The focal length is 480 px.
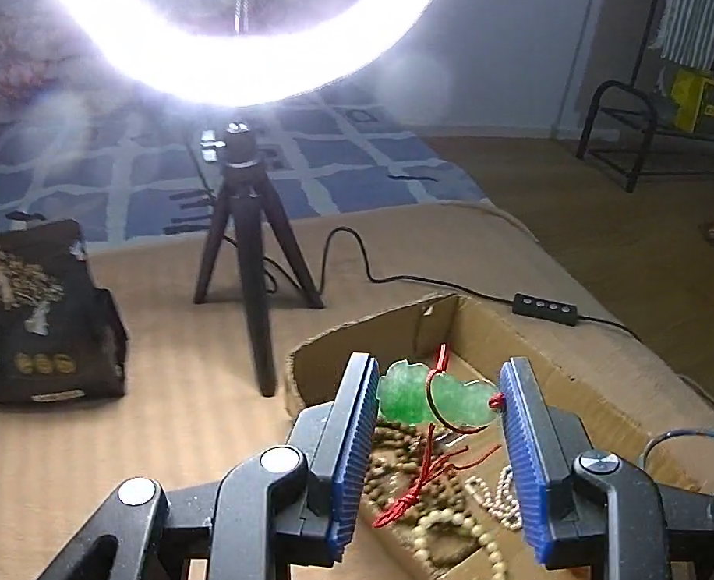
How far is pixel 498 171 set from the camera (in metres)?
1.618

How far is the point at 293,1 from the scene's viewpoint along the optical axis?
256 mm

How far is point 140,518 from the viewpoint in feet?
0.234

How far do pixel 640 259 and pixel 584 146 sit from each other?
77.9 cm

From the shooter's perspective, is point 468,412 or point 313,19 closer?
point 468,412

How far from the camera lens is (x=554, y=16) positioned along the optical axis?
63.65 inches

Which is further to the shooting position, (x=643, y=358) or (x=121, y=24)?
(x=643, y=358)

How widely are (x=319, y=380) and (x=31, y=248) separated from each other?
0.749ft

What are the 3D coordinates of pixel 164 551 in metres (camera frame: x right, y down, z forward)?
(-0.038, 0.049, 0.075)

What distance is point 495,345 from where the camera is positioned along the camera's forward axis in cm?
37.3

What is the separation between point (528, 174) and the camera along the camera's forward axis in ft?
5.345

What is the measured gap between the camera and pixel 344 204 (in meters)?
0.641

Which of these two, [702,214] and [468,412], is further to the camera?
[702,214]

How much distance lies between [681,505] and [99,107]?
1124 millimetres

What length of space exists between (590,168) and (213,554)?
199.8 centimetres

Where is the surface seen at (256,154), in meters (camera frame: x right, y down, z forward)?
(-0.073, -0.094, 0.328)

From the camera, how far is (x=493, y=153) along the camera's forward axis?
5.748ft
